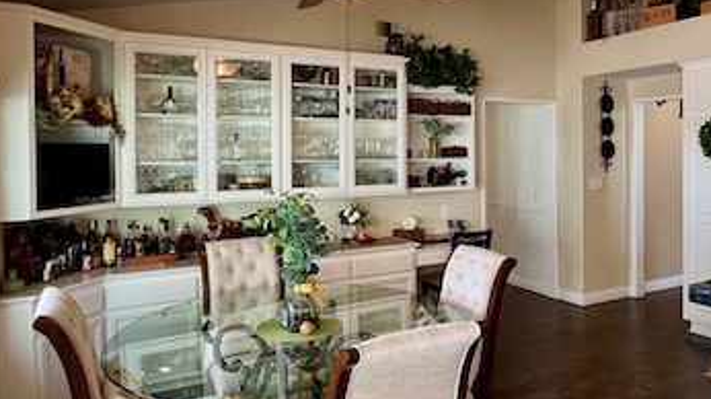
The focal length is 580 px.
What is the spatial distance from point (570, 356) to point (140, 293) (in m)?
3.00

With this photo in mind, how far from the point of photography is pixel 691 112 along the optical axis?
4.62m

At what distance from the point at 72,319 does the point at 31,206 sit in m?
1.26

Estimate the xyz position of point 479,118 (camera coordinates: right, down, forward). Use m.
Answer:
(1.16, -0.76, 5.28)

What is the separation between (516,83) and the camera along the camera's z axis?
17.8 feet

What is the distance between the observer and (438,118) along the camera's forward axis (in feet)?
16.7

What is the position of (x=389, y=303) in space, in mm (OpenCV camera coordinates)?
(188, 550, 3142)

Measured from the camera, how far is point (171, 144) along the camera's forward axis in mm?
3966

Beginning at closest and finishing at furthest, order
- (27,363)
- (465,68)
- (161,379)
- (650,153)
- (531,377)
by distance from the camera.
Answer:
(161,379), (27,363), (531,377), (465,68), (650,153)

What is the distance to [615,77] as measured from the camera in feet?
17.9

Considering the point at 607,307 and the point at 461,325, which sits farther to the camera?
the point at 607,307

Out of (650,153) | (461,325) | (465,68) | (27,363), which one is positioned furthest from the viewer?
(650,153)

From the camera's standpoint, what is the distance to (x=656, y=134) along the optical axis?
19.6 ft

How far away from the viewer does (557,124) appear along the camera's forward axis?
5.66 metres

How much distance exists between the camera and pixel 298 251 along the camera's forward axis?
2573 millimetres

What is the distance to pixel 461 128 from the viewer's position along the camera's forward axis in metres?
5.19

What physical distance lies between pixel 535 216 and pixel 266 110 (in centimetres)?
325

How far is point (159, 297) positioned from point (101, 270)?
380mm

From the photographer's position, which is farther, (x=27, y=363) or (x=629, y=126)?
(x=629, y=126)

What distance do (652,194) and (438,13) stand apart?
304 centimetres

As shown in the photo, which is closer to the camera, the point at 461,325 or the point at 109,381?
the point at 461,325

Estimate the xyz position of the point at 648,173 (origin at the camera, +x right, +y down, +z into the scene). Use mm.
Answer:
(3056, -275, 5921)

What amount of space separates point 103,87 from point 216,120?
735 millimetres
